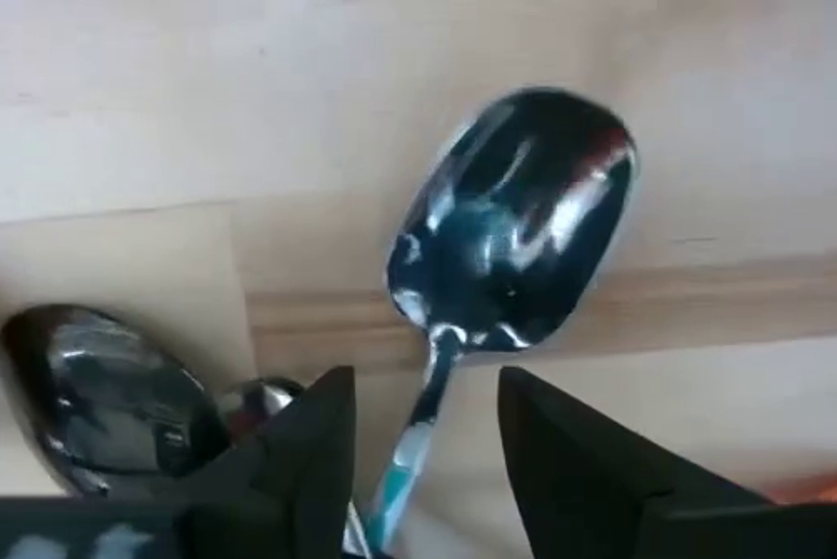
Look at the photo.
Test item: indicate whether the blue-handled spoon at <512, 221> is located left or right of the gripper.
right

